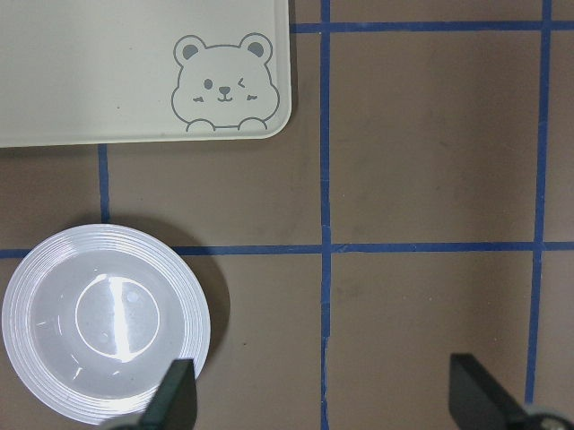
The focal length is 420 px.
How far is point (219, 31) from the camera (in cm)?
43.9
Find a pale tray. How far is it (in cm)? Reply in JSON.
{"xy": [135, 73], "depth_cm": 44.4}
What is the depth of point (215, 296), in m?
0.471
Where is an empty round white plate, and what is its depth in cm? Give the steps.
Pixel: (106, 322)
Edge pixels: (17, 373), (187, 267)
Apparent size = sqrt((187 - 17)**2 + (373 - 267)**2) = 200 px
True size ~ 22.1 cm
Distance from the camera = focal length * true size / apparent size = 420 * 22.1 / 200 = 46.4 cm
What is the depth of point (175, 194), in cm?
46.0
